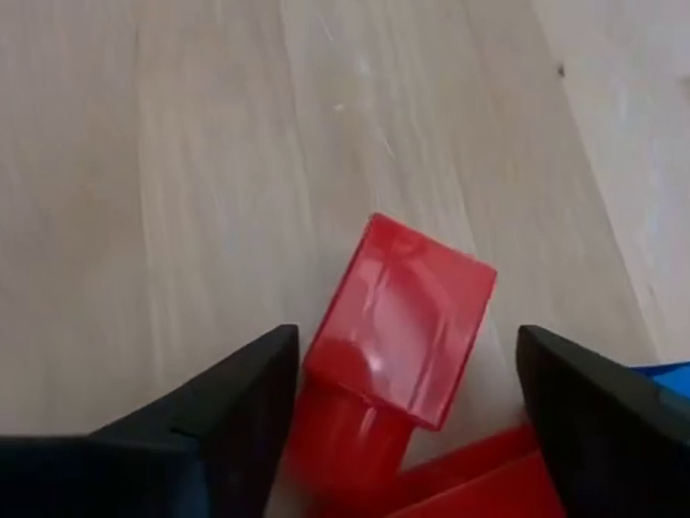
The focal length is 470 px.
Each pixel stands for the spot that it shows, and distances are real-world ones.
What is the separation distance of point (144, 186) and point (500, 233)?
0.101 metres

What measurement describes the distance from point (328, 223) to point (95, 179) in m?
0.064

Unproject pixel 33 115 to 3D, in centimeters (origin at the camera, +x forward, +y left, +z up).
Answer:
(13.0, 8.6, 3.9)

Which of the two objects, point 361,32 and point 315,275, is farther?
point 361,32

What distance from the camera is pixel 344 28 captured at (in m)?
0.149

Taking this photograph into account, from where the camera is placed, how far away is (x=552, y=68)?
0.153 metres

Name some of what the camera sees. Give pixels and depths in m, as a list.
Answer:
- small red block [397,324]: 0.090 m

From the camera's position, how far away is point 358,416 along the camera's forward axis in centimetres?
8.9

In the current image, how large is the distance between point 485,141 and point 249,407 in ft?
0.357

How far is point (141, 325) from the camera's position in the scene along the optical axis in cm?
11.8

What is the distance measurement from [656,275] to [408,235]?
0.300 feet

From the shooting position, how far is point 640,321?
0.430ft

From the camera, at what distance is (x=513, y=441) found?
11.2 cm

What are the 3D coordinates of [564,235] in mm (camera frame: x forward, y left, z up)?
(136, -66, 7)

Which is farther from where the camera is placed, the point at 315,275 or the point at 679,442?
the point at 315,275

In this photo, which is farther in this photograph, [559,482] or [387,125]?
[387,125]

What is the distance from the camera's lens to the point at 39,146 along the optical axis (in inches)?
5.03

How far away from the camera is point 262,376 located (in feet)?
0.258
